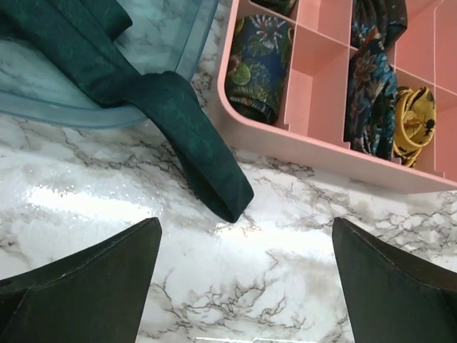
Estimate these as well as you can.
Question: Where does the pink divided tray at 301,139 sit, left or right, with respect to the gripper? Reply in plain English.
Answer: Should be right.

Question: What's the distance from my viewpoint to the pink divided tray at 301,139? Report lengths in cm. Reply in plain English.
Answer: About 24.6 cm from the camera.

